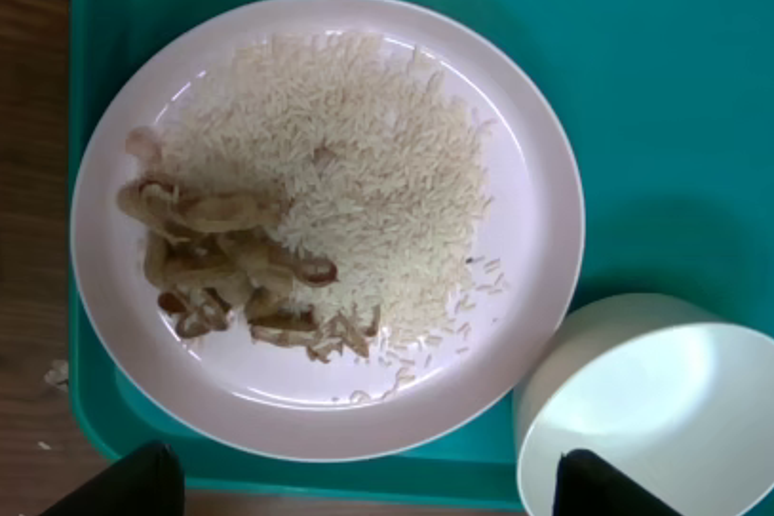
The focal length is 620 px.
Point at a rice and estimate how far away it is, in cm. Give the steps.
Location: (320, 122)
Edges: (231, 63), (469, 273)
Size in pixels = sqrt((469 - 231)**2 + (273 - 63)**2) = 317 px
True size ~ 11.8 cm
Depth = focal length * true size / size in pixels = 620 * 11.8 / 317 = 23.1 cm
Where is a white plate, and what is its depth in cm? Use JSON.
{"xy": [295, 408], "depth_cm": 26.7}
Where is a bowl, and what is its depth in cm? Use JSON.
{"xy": [666, 389], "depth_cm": 28.8}
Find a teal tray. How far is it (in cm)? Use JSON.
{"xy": [742, 44], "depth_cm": 22.8}
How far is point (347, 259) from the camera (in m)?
0.228
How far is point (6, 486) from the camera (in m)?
0.282
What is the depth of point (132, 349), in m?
0.235
